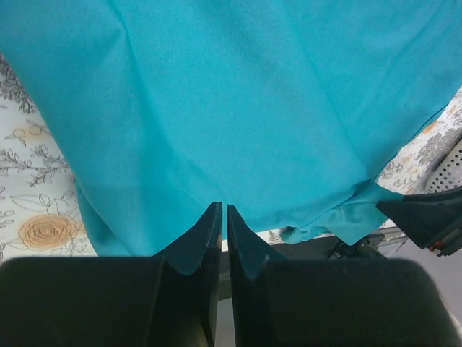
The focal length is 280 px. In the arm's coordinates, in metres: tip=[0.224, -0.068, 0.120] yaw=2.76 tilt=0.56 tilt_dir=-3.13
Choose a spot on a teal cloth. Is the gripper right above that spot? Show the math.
Teal cloth: pixel (270, 108)
Going straight down, the gripper lands at: (159, 129)
Offset right in the image ~ 0.105 m
Offset up in the image ~ -0.006 m (measured in the arm's xy plane; from this camera angle, the point appears above the landing spot)
Image right, in the arm's axes = (cos(yaw), sin(yaw)) = (cos(2.76), sin(2.76)) = (-0.928, 0.372)
Image up, in the arm's axes = (-sin(yaw), cos(yaw)) = (-0.372, -0.928)
Move = offset right * image right + offset up * image up = 0.105 * (-0.928, 0.372) + (-0.006) * (-0.372, -0.928) = (-0.095, 0.045) m
Target = tip + move = (0.224, -0.068) + (-0.095, 0.045) = (0.129, -0.023) m
Distance to move = sqrt((-0.095)**2 + 0.045**2) = 0.105 m
Lined up (within 0.02 m)? 0.105 >= 0.02, so no
